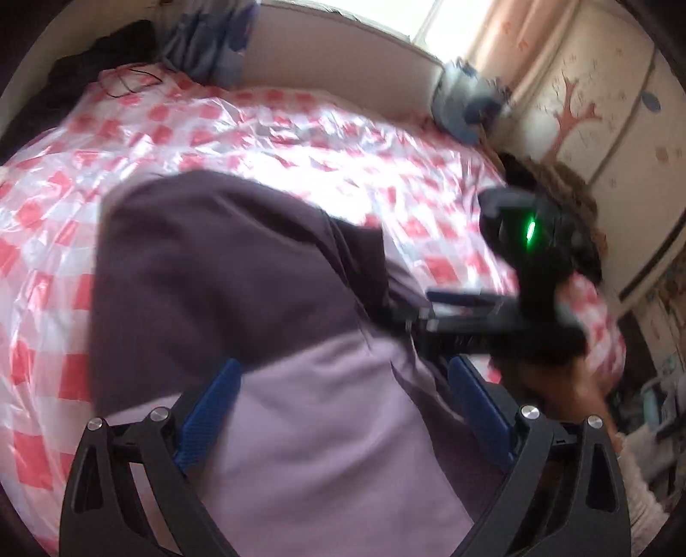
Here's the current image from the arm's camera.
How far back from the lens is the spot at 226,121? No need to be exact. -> Roughly 55 cm from the viewpoint.
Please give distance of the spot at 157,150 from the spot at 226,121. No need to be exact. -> Straight line: 21 cm.
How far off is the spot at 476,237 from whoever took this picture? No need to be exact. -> The camera is 57 cm from the spot at 476,237.
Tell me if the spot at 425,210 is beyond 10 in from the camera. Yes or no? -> yes
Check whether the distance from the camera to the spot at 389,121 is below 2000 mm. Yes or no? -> yes
